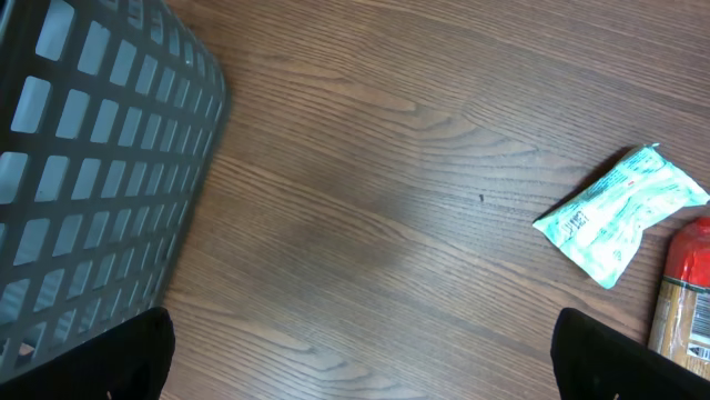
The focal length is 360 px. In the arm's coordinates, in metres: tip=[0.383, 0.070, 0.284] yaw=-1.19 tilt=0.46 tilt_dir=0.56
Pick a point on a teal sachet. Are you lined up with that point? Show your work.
Teal sachet: at (616, 217)
Spot straight below the gripper: (378, 231)
Gap right in the picture: about 0.224 m
Gap up in the picture: about 0.021 m
Picture right, in the arm's axes = (cos(yaw), sin(yaw)) = (cos(-1.19), sin(-1.19)) = (0.372, -0.928)
Picture up, in the arm's axes = (-sin(yaw), cos(yaw)) = (0.928, 0.372)
Move = gap right * picture right + gap up * picture up = 0.224 * (0.372, -0.928) + 0.021 * (0.928, 0.372) = (0.103, -0.200) m
Target = tip + move = (0.383, 0.070) + (0.103, -0.200) = (0.486, -0.130) m
Length of the move = sqrt(0.103^2 + (-0.200)^2) = 0.225 m
Lined up (within 0.02 m)? 0.225 >= 0.02, so no
